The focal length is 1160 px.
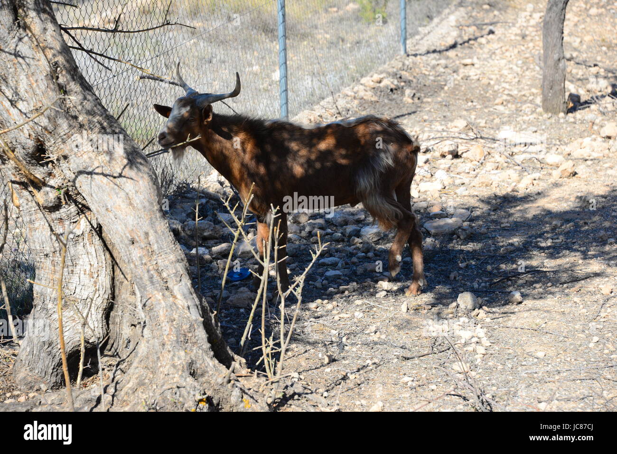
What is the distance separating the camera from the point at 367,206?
35.8 feet

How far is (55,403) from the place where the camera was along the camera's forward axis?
23.3 ft

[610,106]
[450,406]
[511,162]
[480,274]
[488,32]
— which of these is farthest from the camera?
[488,32]

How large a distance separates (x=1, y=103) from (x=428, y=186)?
10172 mm

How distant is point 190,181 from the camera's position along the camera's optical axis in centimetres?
1595

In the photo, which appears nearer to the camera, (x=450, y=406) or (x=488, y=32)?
(x=450, y=406)

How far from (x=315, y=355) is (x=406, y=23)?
20594 mm

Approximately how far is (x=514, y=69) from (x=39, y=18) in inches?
802

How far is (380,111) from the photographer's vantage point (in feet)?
72.0

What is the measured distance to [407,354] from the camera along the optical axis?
27.8 feet

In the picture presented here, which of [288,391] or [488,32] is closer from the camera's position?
[288,391]

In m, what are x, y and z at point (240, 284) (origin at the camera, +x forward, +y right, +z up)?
(11.30, -0.66, -0.56)

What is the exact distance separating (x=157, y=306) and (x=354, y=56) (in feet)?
62.3

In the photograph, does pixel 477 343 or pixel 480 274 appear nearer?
pixel 477 343

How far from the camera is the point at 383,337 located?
910cm

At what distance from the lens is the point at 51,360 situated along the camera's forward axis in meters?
7.44

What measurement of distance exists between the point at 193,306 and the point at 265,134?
4.37 m

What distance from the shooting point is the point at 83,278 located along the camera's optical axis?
292 inches

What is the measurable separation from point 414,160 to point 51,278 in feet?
14.8

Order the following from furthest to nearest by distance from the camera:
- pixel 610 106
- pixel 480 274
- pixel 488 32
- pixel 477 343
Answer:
1. pixel 488 32
2. pixel 610 106
3. pixel 480 274
4. pixel 477 343

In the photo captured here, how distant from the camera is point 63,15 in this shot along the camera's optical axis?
23.4 m

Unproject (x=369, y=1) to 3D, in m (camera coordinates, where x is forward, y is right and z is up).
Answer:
(29.12, 1.53, 5.67)

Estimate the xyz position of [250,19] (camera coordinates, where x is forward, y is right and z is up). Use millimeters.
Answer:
(18937, -948, 3382)
